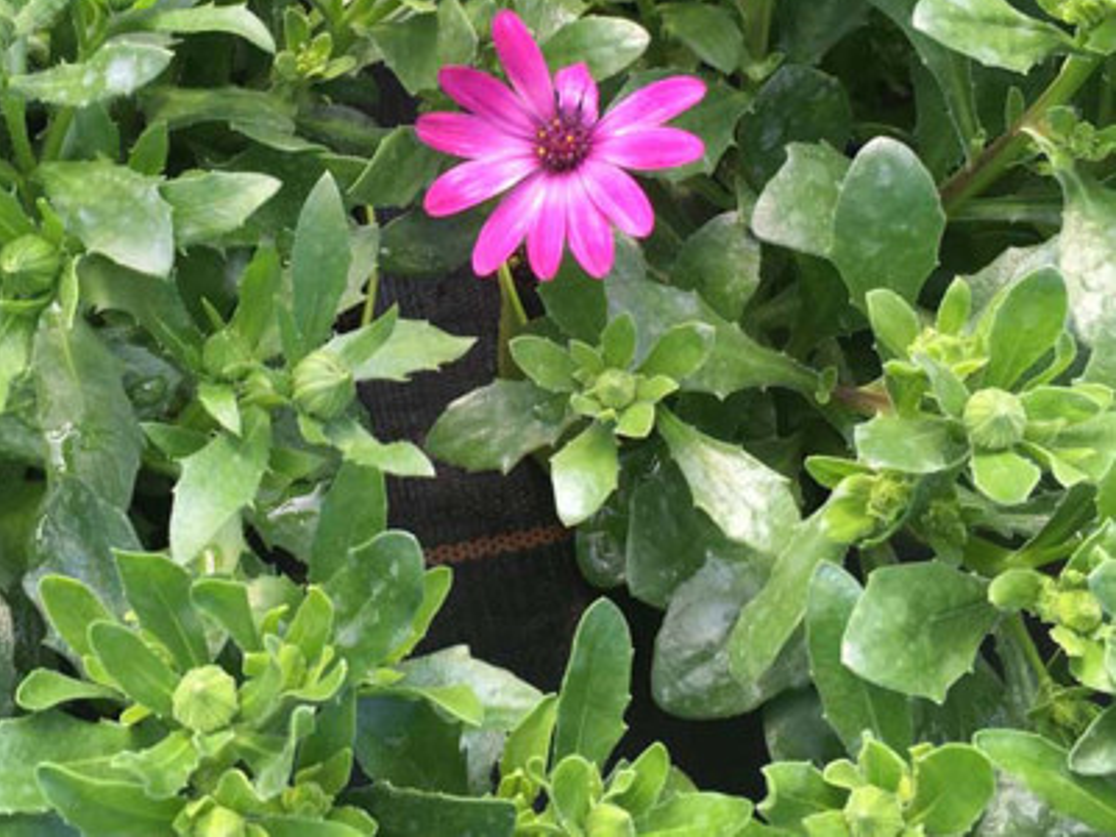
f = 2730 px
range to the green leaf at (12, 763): 19.6 in
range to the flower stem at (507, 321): 26.5 in
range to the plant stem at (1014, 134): 22.9 in
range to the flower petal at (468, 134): 22.6 in
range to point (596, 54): 22.9 in
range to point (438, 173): 23.2 in
